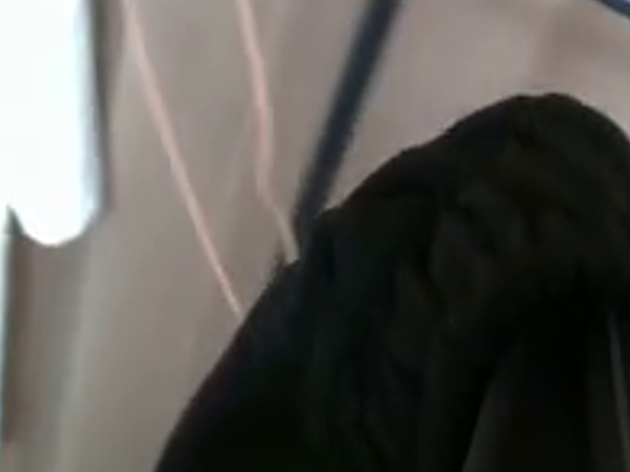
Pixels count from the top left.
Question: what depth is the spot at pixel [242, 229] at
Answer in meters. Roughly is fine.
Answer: 1.11 meters, roughly.

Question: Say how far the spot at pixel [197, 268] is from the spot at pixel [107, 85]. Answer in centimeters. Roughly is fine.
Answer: Approximately 25 centimeters.

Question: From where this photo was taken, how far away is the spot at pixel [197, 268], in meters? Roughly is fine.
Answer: Depth: 1.15 meters.

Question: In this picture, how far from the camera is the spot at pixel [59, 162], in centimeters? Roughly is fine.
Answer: I'd say 92 centimeters.

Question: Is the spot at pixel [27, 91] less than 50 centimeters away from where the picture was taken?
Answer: No

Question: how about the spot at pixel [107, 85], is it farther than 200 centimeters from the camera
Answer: No

